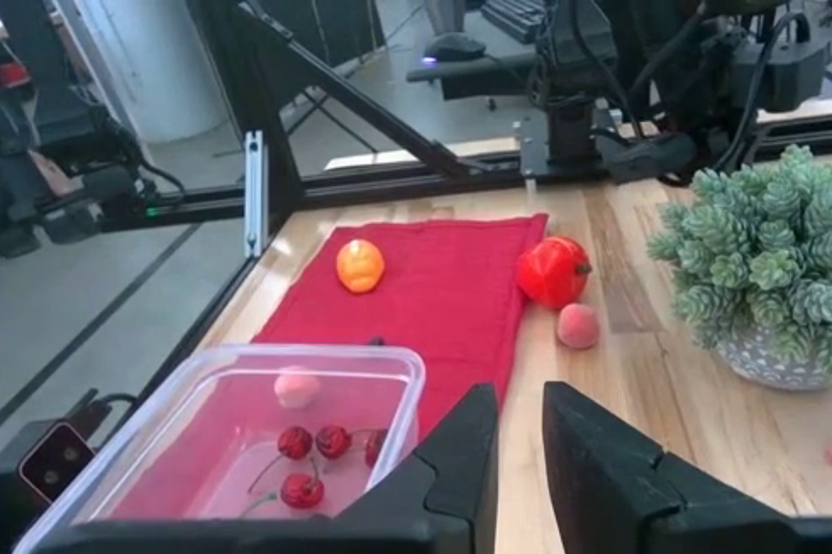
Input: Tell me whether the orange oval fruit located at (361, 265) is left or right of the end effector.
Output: left
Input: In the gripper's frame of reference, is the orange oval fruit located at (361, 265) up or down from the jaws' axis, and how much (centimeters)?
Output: down 8.9
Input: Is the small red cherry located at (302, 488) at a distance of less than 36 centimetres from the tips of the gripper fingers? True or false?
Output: true
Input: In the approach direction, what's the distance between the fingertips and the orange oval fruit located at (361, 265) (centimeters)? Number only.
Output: 40.1
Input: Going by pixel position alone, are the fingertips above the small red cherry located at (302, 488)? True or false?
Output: true
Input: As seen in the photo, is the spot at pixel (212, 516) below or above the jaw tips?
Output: below
